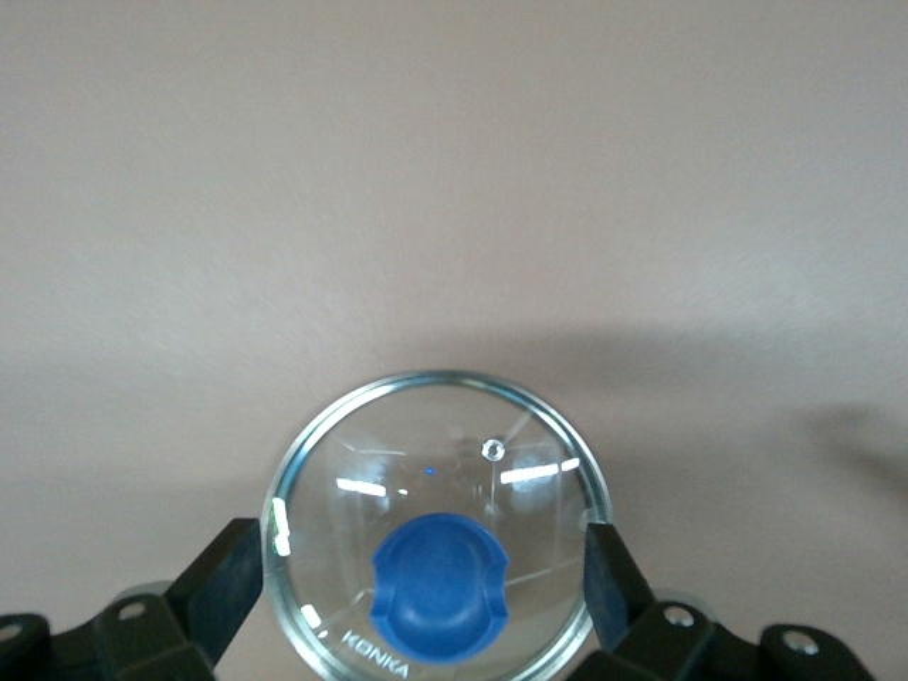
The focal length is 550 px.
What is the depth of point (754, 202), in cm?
28.5
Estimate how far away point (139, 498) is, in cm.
27.1
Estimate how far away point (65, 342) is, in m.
0.269
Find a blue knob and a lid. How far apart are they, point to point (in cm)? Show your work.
Blue knob: at (437, 588), depth: about 22.1 cm
Lid: at (433, 527), depth: about 22.3 cm
Offset across the image: about 2.4 cm
Depth offset = 22.3 - 22.1 = 0.2 cm
Distance = sqrt(offset across the image^2 + depth offset^2) = sqrt(2.4^2 + 0.2^2) = 2.4 cm
